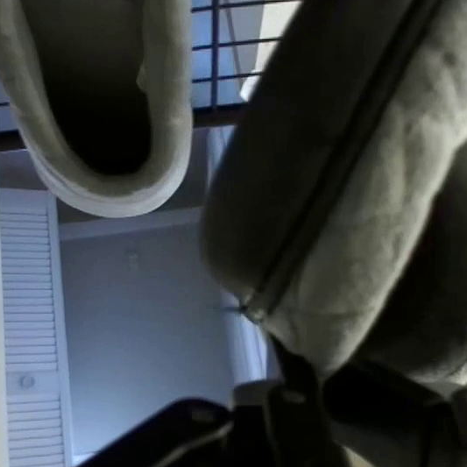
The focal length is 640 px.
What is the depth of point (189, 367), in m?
2.959
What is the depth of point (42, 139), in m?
0.306
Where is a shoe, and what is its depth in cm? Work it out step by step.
Pixel: (92, 65)
Opposite edges: (7, 93), (189, 93)
Size in pixels = 189 - 7 = 182 px
True size: about 8.3 cm
Depth = focal length * true size / size in pixels = 640 * 8.3 / 182 = 29.2 cm
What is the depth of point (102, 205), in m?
0.329
